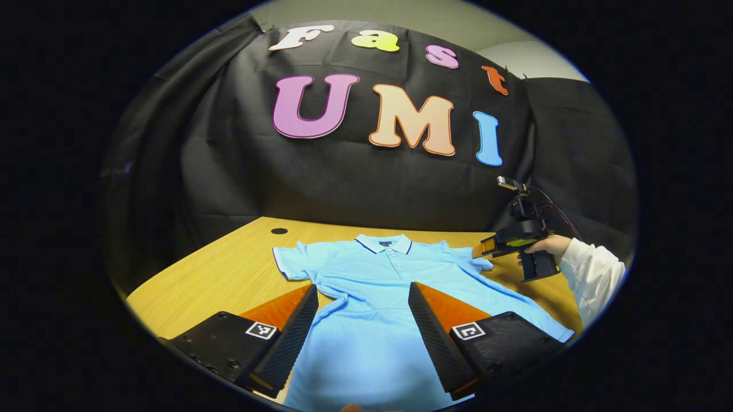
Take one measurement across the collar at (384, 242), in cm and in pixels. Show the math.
Physical size ≈ 15.2 cm
Edge pixels: (358, 242), (411, 244)
Size in the image = √((411 − 358)² + (244 − 242)²) = 53 px
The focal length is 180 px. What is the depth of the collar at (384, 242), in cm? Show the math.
Distance from the camera = focal length × physical size / size in the image = 180 × 15.2 / 53 = 51.6 cm
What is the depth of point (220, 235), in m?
0.559
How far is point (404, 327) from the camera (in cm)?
19.1
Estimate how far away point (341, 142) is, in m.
0.566
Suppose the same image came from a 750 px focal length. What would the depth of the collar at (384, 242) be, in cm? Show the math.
Distance from the camera = focal length × physical size / size in the image = 750 × 15.2 / 53 = 215.1 cm
